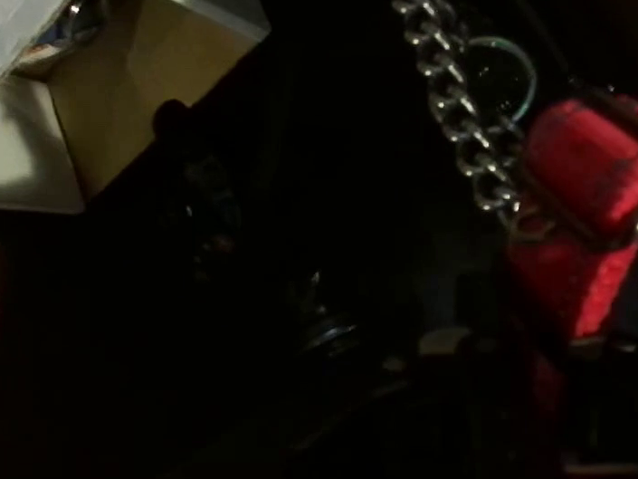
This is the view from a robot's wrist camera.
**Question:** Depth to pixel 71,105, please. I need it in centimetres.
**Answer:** ~35.4 centimetres

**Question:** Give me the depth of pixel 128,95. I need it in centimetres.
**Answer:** ~33.2 centimetres

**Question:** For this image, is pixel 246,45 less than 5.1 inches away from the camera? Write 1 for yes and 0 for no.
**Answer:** 0

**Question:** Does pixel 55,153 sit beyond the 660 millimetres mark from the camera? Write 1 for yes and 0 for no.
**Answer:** 0

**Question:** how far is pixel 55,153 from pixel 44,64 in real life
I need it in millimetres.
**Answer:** ~49 millimetres

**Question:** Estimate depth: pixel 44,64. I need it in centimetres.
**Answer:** ~35.5 centimetres

